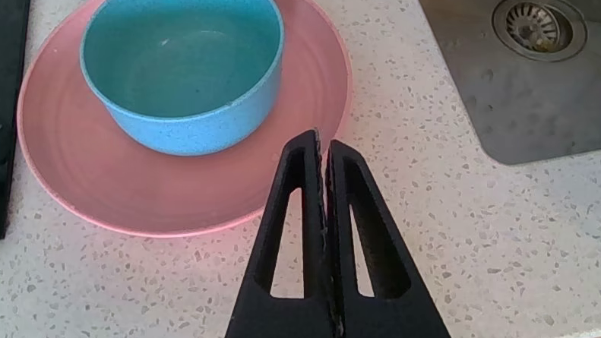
[request] Give the depth of pixel [390, 165] relative to the camera. Use centimeters.
[reply] About 26 cm
[request] Pixel [501, 150] is how far from pixel [62, 12]? Use centimeters.
[reply] About 28 cm
[request] Tell me the distance from the viewpoint to pixel [501, 150]. Use centimeters.
[reply] About 30 cm
[request] At what distance from the camera does pixel [3, 320] appear? Use centimeters.
[reply] About 22 cm
[request] Report the depth value at pixel [538, 334]. Use centimeters.
[reply] About 22 cm
[request] Looking at this photo, what's the depth of pixel [249, 120]? Use centimeters.
[reply] About 22 cm
[request] What margin of depth does pixel [62, 12] have over pixel [159, 108]? Use centimeters.
[reply] About 5 cm
